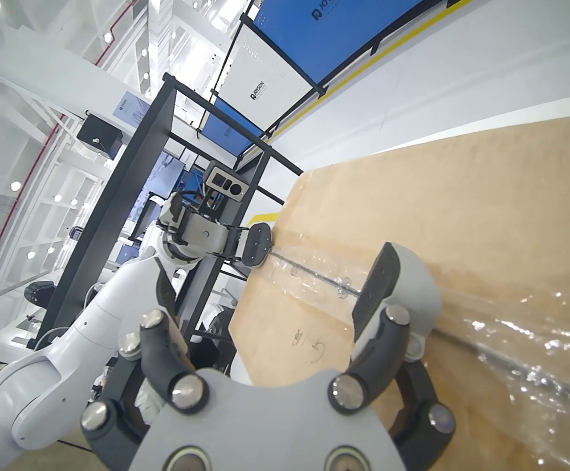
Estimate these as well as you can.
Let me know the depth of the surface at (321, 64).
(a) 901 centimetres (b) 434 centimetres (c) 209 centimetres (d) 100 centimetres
(c)
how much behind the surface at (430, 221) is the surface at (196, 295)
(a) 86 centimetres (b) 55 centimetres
(b)
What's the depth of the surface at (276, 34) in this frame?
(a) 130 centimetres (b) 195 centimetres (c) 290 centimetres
(b)
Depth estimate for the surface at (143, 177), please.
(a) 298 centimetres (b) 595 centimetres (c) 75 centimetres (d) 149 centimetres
(c)
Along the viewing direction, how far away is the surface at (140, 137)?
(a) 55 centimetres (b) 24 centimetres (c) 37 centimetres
(a)
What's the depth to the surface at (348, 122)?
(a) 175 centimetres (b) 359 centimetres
(a)
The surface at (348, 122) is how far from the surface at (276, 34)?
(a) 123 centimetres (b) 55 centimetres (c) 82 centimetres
(a)
